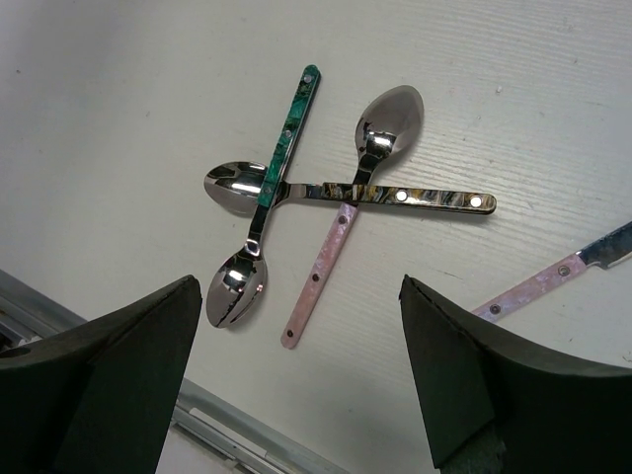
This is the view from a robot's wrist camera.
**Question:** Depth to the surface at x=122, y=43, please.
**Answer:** The camera is 37.7 cm from the surface at x=122, y=43.

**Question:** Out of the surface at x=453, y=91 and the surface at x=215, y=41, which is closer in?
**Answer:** The surface at x=453, y=91 is the nearer one.

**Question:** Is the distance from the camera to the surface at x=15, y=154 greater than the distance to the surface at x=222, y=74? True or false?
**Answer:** true

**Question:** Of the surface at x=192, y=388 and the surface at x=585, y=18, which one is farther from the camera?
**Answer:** I think the surface at x=192, y=388.

